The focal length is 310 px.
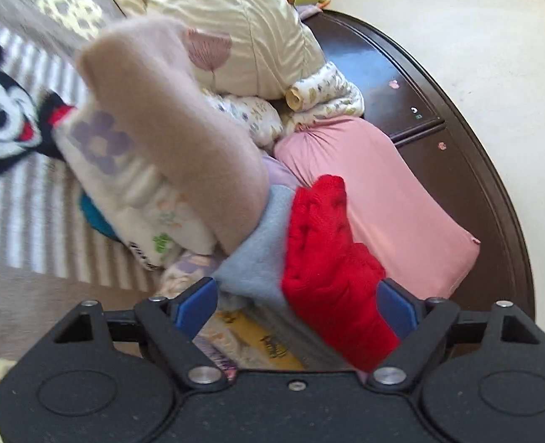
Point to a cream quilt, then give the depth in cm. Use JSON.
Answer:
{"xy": [229, 17], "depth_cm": 55.0}

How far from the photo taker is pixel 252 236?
0.881ft

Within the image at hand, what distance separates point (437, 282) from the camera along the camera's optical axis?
2.141 ft

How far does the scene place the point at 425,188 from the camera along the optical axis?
0.81 meters

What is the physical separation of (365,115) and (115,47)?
0.89 metres

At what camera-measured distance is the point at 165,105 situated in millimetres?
200

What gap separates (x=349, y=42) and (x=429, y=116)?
45.3cm

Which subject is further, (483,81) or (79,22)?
(483,81)

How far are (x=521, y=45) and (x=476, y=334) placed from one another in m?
1.28

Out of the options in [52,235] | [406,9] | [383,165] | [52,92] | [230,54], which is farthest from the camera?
[406,9]

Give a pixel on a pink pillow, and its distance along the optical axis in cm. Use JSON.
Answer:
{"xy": [371, 202], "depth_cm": 70.3}

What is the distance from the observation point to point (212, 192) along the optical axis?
9.49 inches

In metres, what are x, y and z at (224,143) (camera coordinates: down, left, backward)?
(-0.063, 0.039, -0.245)

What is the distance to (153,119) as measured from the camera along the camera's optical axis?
198mm

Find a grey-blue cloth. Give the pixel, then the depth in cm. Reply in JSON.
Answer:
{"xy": [253, 259], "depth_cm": 25.6}

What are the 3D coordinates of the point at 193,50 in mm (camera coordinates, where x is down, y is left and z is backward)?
(-328, 159, -525)

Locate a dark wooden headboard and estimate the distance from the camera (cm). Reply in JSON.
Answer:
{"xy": [455, 142], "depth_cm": 80.1}

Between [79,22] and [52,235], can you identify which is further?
[79,22]

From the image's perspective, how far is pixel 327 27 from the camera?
1.08 m

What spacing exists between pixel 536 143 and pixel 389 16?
0.78m

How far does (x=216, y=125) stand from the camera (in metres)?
0.24
